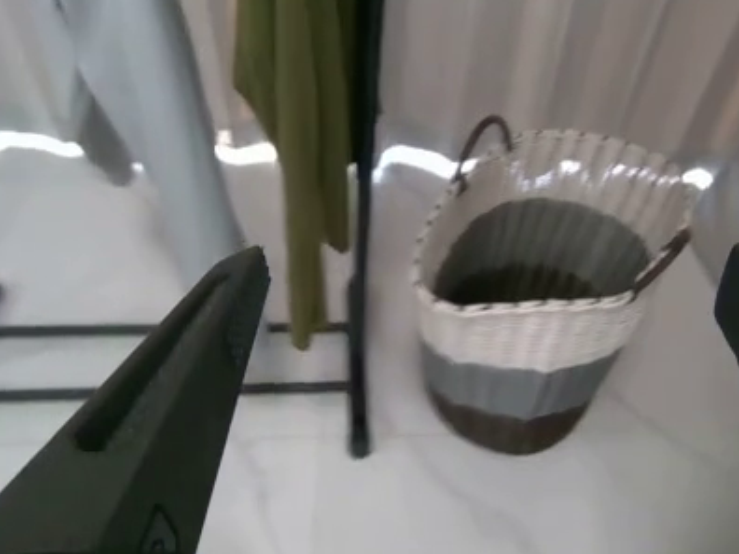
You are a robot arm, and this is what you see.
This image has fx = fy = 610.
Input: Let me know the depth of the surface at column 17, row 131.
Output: Maybe 1633 millimetres.
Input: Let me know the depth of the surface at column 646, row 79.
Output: Maybe 1434 millimetres.
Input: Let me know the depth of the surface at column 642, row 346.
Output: Maybe 1253 millimetres.
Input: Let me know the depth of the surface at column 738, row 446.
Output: Maybe 1088 millimetres.
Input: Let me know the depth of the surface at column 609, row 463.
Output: Maybe 1061 millimetres.
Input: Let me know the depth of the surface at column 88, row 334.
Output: Maybe 1228 millimetres.
